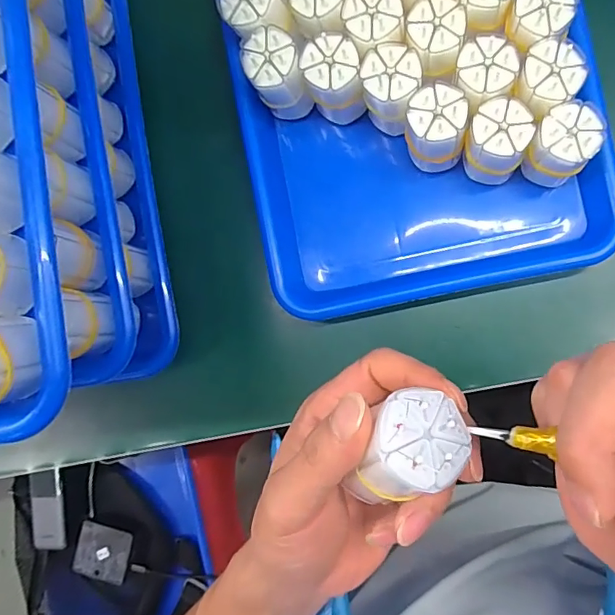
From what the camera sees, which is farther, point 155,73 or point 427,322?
point 427,322

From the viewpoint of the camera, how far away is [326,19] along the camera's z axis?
314 mm

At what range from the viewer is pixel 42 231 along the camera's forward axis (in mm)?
241

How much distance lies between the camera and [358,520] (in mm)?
238

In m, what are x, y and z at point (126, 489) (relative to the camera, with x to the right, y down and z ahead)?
(-0.262, 0.275, 0.786)

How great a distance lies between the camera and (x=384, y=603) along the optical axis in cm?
35.5

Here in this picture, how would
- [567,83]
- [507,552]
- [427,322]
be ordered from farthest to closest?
[427,322], [507,552], [567,83]

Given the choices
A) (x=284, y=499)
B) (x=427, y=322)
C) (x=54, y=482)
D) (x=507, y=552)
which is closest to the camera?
(x=284, y=499)

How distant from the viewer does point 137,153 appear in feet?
1.231

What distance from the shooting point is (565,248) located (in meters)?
0.312

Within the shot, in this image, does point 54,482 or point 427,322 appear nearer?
point 427,322

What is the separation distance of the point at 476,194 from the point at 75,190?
0.885ft

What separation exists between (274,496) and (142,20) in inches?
15.39

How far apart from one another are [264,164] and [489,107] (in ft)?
0.529

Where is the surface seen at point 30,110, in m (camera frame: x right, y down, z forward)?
(-0.122, -0.090, 0.244)

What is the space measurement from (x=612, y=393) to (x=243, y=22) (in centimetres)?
31.9

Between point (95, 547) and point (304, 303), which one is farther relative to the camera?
point (95, 547)

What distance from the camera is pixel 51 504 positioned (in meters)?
0.746

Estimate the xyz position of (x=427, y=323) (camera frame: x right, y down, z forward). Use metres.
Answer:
(0.126, 0.016, 0.483)

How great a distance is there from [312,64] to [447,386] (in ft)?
0.754

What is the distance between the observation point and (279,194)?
36.6 cm

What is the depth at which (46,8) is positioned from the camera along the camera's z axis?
322 mm

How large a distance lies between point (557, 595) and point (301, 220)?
0.323 m
